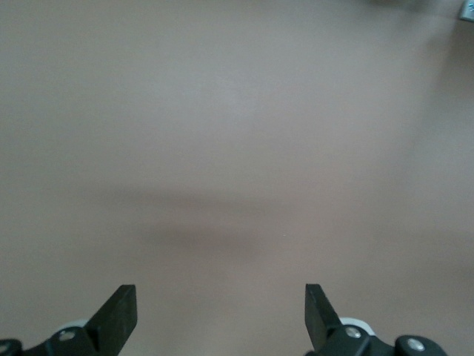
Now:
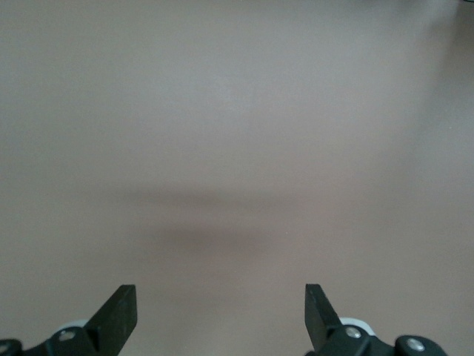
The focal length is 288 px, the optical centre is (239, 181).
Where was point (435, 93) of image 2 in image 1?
[431, 106]
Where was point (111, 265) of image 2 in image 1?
[109, 263]
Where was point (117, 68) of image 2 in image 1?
[124, 67]
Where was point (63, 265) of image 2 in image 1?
[60, 262]
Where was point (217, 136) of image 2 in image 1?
[220, 139]
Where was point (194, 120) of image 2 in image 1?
[198, 122]
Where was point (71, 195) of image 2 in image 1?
[72, 191]
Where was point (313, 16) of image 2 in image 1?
[318, 26]
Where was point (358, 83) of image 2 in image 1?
[358, 93]
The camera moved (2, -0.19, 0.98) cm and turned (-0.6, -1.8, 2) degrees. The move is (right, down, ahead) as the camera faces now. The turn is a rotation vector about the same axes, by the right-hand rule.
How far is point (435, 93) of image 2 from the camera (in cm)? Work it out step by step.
In image 1: (431, 106)
Lens distortion: small
Corrected for the turn = (431, 106) rotated by (0.6, 1.8, -2) degrees = (442, 94)
Disparity in x = 442 - 435 = 7 px, too small to triangulate
Depth ≈ 56.5 cm
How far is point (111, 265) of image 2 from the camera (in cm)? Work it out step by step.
In image 1: (109, 263)
Lens distortion: small
Corrected for the turn = (109, 263) rotated by (0.6, 1.8, -2) degrees = (123, 263)
Disparity in x = 123 - 111 = 12 px
Pixels from centre = 123 - 239 = -116 px
Depth = (focal length · move right - pixels from centre · move ahead) / disparity = (288 · 2 - (-116) · 0.98) / 12 = (576 - (-113.68)) / 12 = 689.68 / 12 = 57.5 cm
